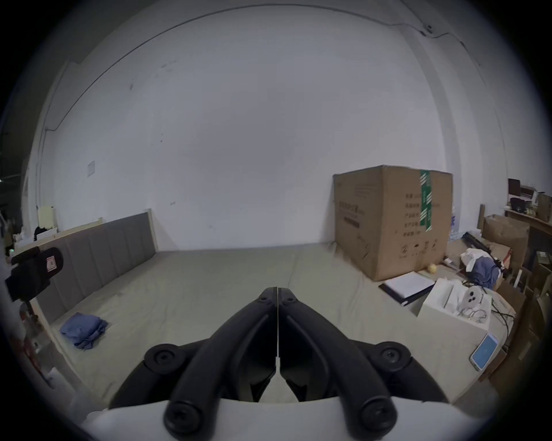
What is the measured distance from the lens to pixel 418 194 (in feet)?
1.72

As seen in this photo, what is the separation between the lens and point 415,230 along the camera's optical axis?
1.824 ft

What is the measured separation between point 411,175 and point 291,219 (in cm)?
82.7

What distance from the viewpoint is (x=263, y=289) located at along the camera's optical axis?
25.78 inches

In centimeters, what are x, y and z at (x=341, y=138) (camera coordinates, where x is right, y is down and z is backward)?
(49.4, -61.3, -105.9)

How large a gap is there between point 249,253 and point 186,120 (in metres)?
1.16

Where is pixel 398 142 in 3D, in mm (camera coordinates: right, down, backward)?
(1054, -669, -1035)

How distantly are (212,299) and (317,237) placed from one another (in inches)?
34.01

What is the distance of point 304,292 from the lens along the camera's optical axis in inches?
23.89

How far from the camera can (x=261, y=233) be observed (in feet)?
3.94

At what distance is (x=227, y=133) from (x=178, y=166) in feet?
1.53

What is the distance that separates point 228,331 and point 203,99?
1492 millimetres

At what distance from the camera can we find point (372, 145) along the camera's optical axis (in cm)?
105.8

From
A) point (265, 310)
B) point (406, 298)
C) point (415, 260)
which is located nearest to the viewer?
point (265, 310)

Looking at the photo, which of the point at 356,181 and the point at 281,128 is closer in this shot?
the point at 356,181

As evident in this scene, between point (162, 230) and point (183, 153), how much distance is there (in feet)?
2.21

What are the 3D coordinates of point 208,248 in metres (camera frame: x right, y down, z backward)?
(-0.539, 0.218, -1.220)

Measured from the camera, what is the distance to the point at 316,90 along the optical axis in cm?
97.4

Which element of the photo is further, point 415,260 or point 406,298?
point 415,260

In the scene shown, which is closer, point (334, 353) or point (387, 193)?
point (334, 353)

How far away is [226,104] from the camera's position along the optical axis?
39.66 inches

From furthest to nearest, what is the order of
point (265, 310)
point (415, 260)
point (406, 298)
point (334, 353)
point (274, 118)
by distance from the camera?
point (274, 118) → point (415, 260) → point (406, 298) → point (265, 310) → point (334, 353)

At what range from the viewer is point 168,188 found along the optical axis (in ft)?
3.70
